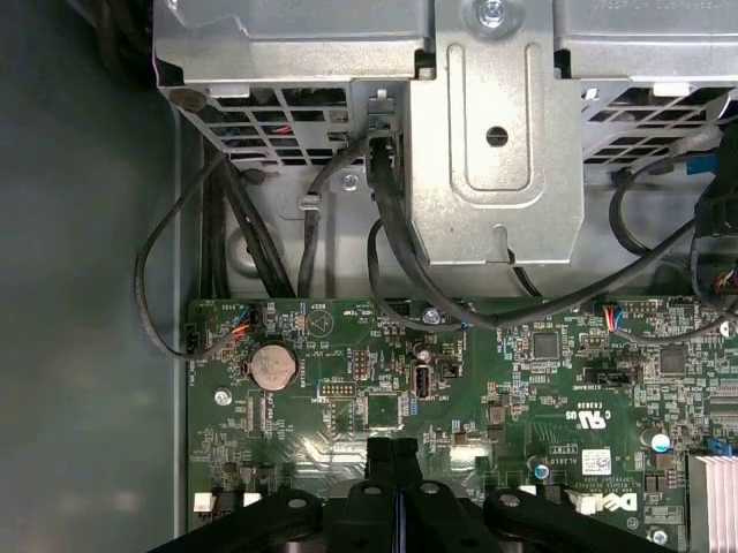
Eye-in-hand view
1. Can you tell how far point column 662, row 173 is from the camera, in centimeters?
22.2 cm or so.
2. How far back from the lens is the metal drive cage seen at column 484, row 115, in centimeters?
About 12.7 cm.
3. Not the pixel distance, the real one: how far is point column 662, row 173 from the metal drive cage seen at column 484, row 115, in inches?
Around 5.8 in.
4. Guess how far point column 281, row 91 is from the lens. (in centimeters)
About 13.8 cm.
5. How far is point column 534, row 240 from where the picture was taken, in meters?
0.126 m.
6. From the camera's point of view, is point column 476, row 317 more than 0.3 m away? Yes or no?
no
